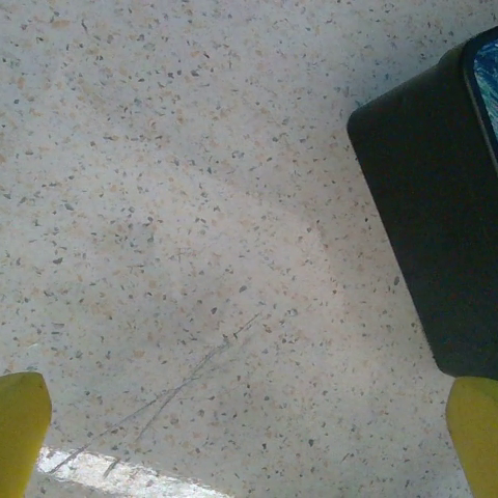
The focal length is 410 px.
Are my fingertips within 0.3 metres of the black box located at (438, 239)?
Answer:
yes
